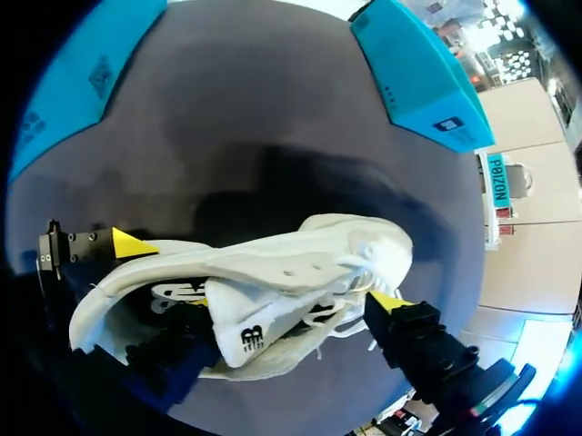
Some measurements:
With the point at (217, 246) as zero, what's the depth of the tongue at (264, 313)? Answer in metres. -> -0.079
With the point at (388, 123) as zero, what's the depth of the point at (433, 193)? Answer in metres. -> 0.048
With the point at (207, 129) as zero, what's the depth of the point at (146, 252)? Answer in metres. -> -0.059
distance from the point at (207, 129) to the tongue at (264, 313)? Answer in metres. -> 0.170
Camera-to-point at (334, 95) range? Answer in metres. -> 0.217
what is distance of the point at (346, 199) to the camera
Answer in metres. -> 0.216
